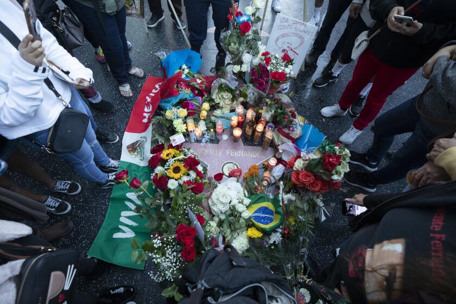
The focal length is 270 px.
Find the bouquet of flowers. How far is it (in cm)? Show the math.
Pixel: (278, 68)
Edges: (276, 54), (282, 84)
Span in pixels = √((282 − 276)² + (84 − 54)²) = 31 px
Real span ≈ 22.1 cm
Depth = focal length × real span / span in pixels = 270 × 22.1 / 31 = 192.5 cm
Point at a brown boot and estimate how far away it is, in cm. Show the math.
Pixel: (56, 230)
Edges: (37, 235), (73, 225)
Span in pixels = √((73 − 37)² + (235 − 225)²) = 37 px
Real span ≈ 25.4 cm
Depth = focal length × real span / span in pixels = 270 × 25.4 / 37 = 185.4 cm
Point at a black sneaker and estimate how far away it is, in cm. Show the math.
Pixel: (360, 180)
Edges: (345, 173), (376, 189)
Span in pixels = √((376 − 345)² + (189 − 173)²) = 35 px
Real span ≈ 27.0 cm
Depth = focal length × real span / span in pixels = 270 × 27.0 / 35 = 208.3 cm
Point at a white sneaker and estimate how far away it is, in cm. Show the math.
Pixel: (333, 111)
Edges: (320, 111), (347, 111)
Span in pixels = 347 − 320 = 27 px
Real span ≈ 25.2 cm
Depth = focal length × real span / span in pixels = 270 × 25.2 / 27 = 252.0 cm
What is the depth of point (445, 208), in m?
0.93
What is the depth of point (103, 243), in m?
1.80
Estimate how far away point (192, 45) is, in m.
2.52
